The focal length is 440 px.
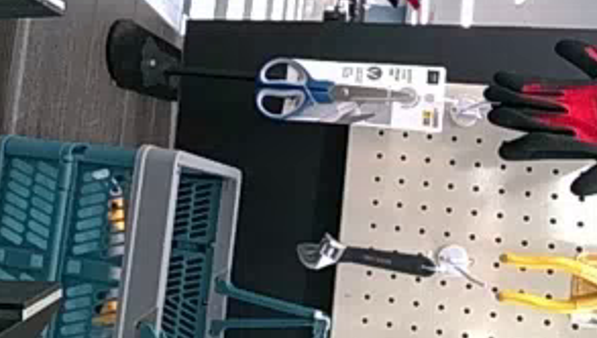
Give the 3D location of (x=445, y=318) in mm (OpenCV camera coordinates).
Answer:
(173, 178, 546)

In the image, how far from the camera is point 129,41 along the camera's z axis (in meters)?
0.51

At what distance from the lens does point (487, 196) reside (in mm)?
549

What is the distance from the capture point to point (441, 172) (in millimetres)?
558

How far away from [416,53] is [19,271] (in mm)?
535

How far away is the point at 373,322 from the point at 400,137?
23.1 cm

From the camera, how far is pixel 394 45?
62.4cm

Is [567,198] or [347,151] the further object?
[347,151]

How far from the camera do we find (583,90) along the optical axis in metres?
0.45

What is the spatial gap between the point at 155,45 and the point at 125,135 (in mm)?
131

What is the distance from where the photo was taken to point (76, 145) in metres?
0.32

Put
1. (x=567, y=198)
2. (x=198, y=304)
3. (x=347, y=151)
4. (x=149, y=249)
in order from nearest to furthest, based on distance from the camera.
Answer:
(x=149, y=249)
(x=198, y=304)
(x=567, y=198)
(x=347, y=151)

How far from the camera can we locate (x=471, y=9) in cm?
397.8

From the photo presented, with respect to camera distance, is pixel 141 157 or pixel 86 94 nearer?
pixel 141 157

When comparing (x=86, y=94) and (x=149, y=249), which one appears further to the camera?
(x=86, y=94)

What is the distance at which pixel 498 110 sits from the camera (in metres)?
0.45

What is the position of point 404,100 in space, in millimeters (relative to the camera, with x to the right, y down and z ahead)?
(114, -75, 488)

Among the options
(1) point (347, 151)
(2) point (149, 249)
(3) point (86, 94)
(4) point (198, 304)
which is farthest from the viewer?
(1) point (347, 151)

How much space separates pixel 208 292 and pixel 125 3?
0.35 m

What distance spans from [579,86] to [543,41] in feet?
0.59

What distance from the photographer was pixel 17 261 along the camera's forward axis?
31.2 centimetres

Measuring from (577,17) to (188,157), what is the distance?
4320mm

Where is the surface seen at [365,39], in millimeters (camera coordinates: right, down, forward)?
(95, -185, 631)
